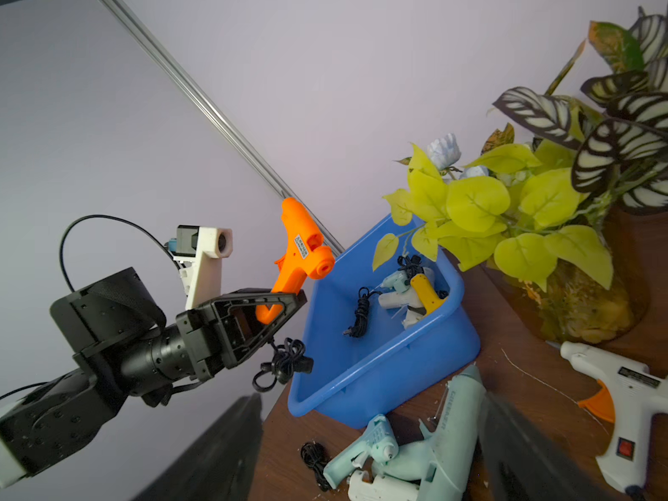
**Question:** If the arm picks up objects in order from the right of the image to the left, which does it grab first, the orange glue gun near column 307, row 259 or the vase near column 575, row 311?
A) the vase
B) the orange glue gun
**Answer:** A)

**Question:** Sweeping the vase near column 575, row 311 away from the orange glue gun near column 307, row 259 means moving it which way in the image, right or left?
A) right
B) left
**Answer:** A)

